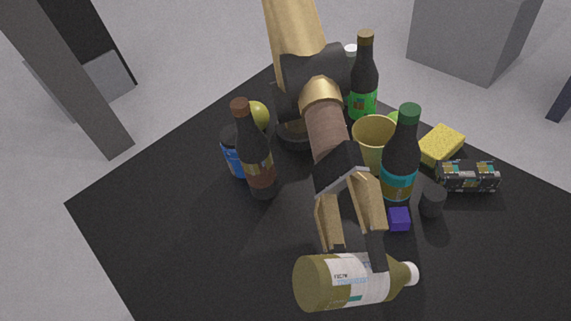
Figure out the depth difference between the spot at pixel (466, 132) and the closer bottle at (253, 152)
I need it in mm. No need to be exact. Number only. 1178
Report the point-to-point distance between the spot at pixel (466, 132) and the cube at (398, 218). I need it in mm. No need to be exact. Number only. 1404
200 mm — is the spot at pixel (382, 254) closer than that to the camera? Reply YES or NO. NO.
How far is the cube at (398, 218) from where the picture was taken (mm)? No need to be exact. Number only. 591
